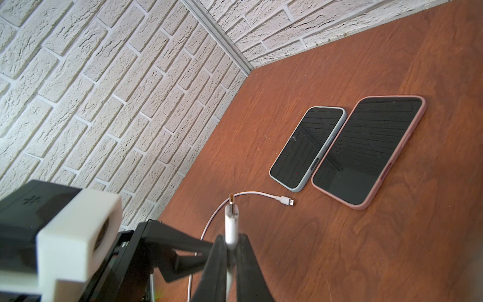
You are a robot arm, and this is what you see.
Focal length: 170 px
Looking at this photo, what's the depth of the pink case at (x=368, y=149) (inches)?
8.6 inches
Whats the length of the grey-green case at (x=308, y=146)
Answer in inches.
6.1 inches
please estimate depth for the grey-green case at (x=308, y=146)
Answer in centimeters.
29.0 centimeters
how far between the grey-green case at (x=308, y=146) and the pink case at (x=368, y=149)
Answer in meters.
0.086 meters
